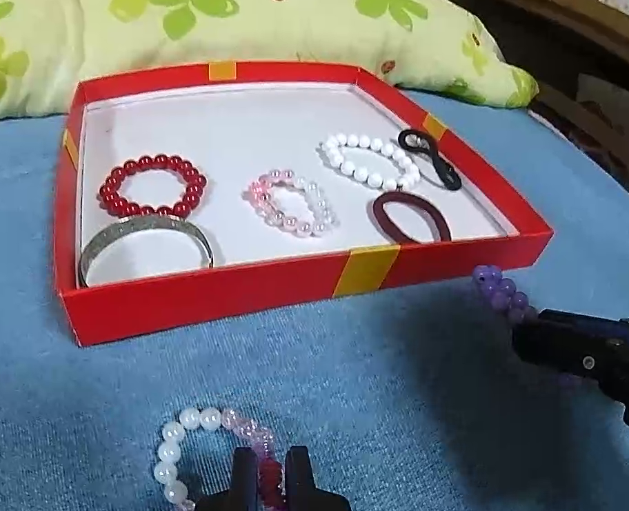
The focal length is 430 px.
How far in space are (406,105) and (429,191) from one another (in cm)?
11.1

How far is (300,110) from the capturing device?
1.131 ft

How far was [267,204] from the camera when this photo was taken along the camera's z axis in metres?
0.226

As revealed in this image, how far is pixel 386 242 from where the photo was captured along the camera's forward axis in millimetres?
229

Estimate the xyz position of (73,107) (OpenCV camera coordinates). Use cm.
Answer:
(-16.9, -11.9, 26.2)

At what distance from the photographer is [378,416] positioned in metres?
0.153

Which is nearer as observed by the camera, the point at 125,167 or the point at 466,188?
the point at 125,167

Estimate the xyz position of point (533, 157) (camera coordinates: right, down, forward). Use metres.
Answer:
(0.246, -0.122, 0.426)

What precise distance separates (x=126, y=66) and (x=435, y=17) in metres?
0.359

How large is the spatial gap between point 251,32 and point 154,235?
269mm

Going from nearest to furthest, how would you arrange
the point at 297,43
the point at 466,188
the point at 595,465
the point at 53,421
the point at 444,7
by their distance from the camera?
the point at 53,421 → the point at 595,465 → the point at 466,188 → the point at 297,43 → the point at 444,7

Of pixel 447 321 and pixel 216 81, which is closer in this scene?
pixel 447 321

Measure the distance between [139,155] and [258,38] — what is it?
194 mm

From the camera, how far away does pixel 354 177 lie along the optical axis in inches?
10.74

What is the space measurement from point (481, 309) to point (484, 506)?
4.09 inches

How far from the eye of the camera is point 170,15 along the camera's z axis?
1.113ft

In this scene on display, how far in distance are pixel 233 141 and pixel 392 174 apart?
11.1 centimetres

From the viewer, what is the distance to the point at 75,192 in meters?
0.211

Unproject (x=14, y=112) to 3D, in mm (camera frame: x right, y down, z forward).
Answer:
(-264, -151, 305)

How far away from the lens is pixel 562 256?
27.5cm

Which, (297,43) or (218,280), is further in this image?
(297,43)

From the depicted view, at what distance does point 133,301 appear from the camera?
0.145 meters

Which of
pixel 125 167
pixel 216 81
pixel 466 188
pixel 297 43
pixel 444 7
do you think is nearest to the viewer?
pixel 125 167
